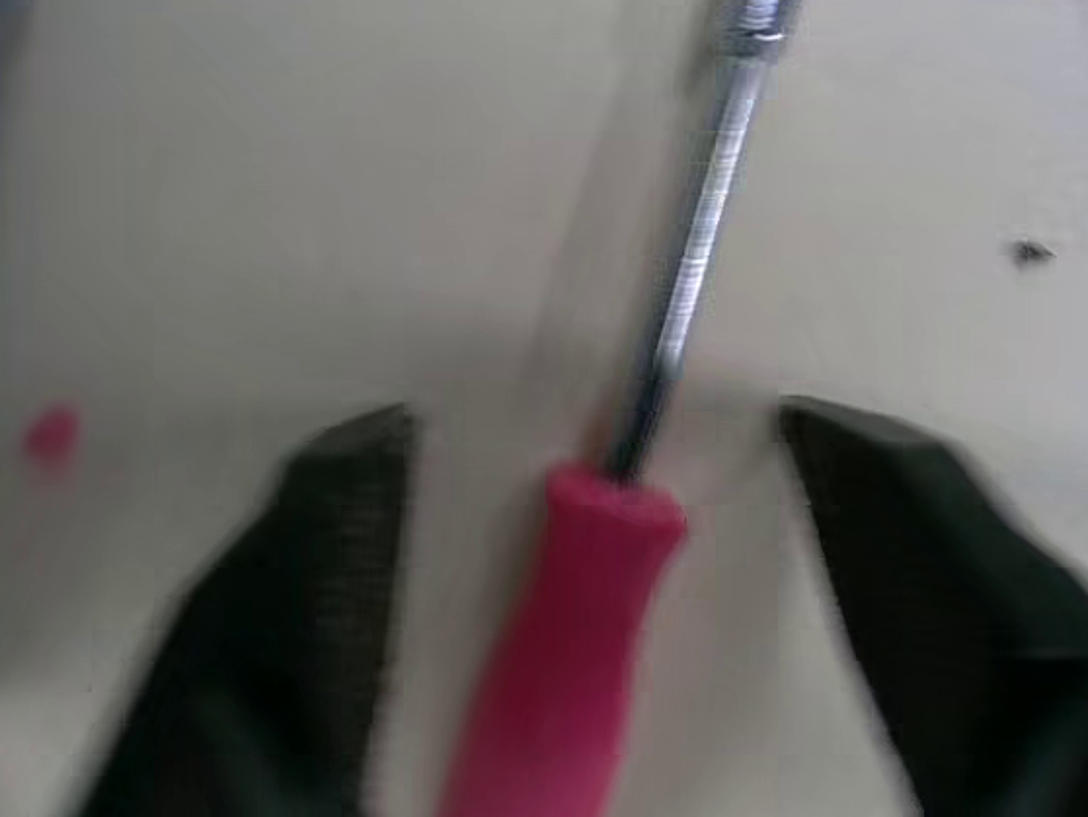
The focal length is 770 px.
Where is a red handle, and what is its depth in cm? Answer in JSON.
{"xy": [543, 739], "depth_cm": 9.7}
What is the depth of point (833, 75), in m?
0.092
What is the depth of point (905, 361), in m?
0.097
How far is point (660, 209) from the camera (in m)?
0.094
